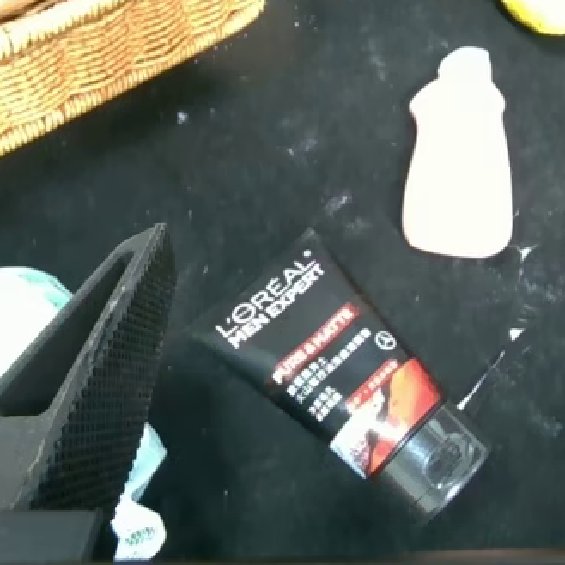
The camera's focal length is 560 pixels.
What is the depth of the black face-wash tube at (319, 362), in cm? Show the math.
Real size ≈ 12.1 cm
Edge pixels: (255, 284), (440, 507)
Size in the image = √((440 - 255)² + (507 - 284)²) = 290 px
Distance from the camera = focal length · real size / size in the image = 560 · 12.1 / 290 = 23.4 cm
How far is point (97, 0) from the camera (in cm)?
21.3
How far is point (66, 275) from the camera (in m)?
0.24
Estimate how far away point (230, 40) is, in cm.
29.7
